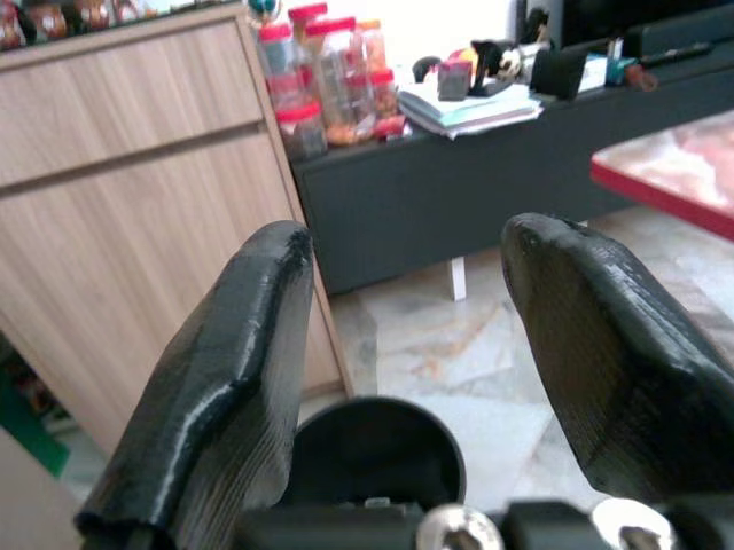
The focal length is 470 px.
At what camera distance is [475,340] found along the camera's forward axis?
1.27m

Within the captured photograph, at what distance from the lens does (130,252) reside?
2.770 ft

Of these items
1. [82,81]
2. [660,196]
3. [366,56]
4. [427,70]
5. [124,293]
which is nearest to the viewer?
[660,196]

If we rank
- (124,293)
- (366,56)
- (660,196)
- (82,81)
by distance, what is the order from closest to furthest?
(660,196) → (82,81) → (124,293) → (366,56)

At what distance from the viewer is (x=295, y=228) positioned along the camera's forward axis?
89 mm

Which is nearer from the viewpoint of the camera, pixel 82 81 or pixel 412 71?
pixel 82 81

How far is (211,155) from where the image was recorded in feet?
2.60

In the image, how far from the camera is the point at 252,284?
0.07 meters

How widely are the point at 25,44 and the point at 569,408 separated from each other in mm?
884

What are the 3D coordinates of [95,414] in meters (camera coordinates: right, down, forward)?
(-0.570, 0.315, 1.000)

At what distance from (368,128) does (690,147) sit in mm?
768

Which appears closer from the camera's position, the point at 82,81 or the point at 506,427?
the point at 82,81

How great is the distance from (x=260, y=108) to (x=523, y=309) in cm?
76.2

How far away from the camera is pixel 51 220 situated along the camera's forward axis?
30.99 inches

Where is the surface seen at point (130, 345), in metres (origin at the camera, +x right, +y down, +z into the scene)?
(-0.466, 0.157, 0.938)

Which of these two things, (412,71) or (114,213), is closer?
(114,213)

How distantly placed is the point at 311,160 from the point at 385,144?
16.8 cm

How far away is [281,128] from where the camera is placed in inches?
39.20

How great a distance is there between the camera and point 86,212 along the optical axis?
0.79m

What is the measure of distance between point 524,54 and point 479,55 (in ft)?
1.24

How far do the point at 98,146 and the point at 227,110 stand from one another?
21.2cm

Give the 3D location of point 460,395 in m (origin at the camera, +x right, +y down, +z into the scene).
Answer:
(0.237, 0.310, 1.121)

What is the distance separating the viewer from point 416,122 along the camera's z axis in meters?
1.12
